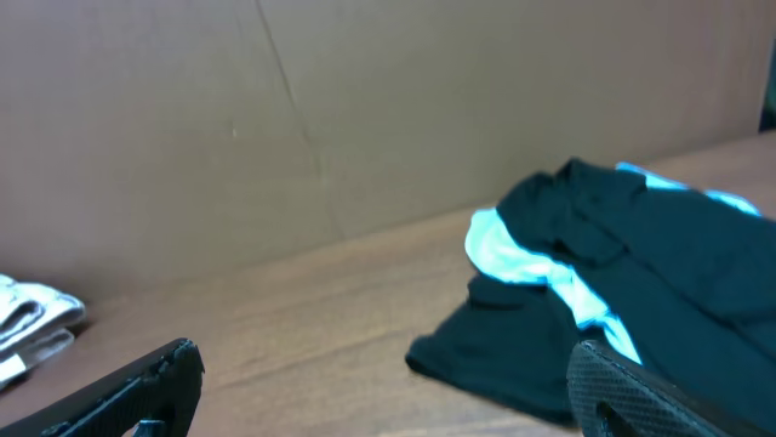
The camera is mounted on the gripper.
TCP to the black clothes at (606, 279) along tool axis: 21 centimetres
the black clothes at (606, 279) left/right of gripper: right
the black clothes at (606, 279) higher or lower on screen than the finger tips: higher
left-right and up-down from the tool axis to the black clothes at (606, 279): right by 19 centimetres, down by 12 centimetres
